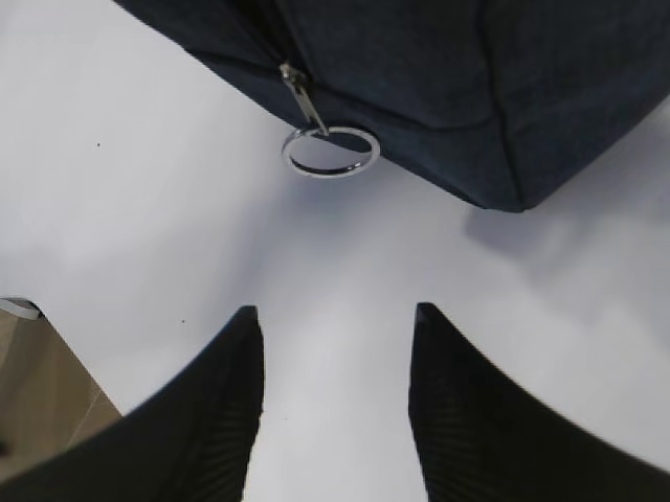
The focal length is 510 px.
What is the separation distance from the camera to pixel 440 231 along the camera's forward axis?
209 mm

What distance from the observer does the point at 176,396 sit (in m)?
0.08

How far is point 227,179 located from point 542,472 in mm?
238

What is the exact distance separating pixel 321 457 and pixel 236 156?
157 millimetres

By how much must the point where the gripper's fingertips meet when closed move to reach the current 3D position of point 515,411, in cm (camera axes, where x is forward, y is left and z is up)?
(-4.5, -2.7, -0.1)

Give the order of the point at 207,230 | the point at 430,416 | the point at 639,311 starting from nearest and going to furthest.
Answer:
1. the point at 430,416
2. the point at 639,311
3. the point at 207,230

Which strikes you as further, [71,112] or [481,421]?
[71,112]

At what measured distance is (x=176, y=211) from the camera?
0.29 meters

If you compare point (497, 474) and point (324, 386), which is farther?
point (324, 386)

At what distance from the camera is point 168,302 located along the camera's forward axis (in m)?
0.28

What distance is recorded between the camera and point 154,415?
0.07 metres

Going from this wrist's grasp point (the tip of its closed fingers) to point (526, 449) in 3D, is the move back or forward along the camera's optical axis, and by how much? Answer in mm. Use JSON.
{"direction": "back", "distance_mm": 55}

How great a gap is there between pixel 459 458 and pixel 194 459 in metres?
0.04

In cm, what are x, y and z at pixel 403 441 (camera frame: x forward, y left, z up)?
(19.6, -2.5, -8.0)

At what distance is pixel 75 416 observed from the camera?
1411mm

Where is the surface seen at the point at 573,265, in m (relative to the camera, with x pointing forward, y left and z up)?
(0.182, -0.083, -0.012)

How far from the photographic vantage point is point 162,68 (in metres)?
0.33

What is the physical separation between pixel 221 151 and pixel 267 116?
34 mm

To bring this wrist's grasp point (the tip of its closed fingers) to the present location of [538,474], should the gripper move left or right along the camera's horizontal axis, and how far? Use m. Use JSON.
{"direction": "right", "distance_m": 0.024}

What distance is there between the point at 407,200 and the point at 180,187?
0.14m

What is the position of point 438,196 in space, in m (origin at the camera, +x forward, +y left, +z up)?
(0.214, -0.042, 0.015)

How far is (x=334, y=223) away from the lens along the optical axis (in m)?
0.24

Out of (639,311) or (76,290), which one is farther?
(76,290)

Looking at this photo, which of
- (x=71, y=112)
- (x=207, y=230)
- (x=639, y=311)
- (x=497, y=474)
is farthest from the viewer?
(x=71, y=112)

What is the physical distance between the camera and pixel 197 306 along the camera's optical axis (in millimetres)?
264

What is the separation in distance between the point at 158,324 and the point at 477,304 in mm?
170

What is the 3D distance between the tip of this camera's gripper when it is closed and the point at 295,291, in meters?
0.12
